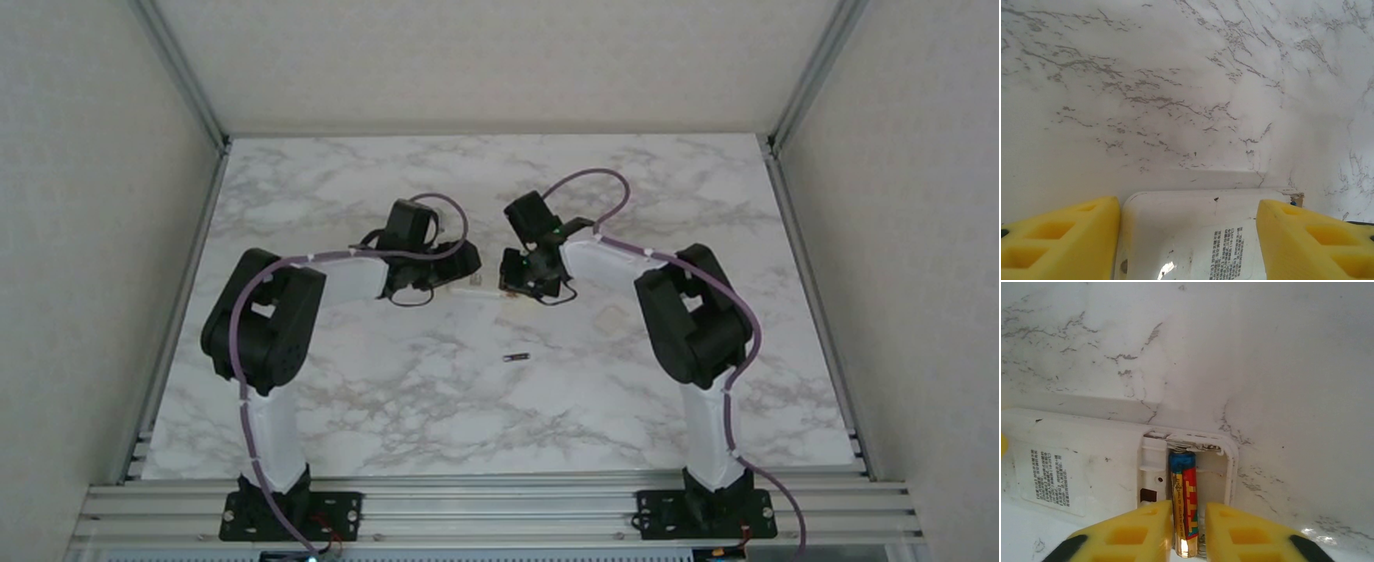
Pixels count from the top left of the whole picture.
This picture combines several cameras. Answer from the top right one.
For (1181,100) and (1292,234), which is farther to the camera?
(1181,100)

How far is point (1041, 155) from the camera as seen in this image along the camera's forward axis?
0.079 metres

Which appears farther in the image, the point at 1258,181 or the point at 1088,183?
the point at 1258,181

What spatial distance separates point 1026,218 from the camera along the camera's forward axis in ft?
0.254

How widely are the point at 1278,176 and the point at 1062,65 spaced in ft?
0.461

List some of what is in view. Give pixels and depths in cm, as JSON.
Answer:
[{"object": "white remote control", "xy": [1193, 233], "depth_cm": 9.5}]

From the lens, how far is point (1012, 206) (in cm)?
7.5

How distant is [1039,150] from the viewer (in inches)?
3.09

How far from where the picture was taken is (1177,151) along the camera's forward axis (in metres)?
0.110

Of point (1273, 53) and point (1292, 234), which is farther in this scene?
point (1273, 53)

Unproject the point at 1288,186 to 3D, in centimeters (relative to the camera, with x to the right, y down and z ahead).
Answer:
(7.3, 3.4, 16.3)

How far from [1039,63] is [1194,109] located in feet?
0.219

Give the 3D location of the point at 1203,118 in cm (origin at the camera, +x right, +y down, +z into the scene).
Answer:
(0.9, -1.0, 11.8)

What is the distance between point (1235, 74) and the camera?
129mm

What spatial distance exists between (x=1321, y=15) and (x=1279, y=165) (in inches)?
4.93

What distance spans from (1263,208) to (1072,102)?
0.269 feet

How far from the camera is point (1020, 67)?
0.075 metres

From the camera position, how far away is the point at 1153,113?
102 mm
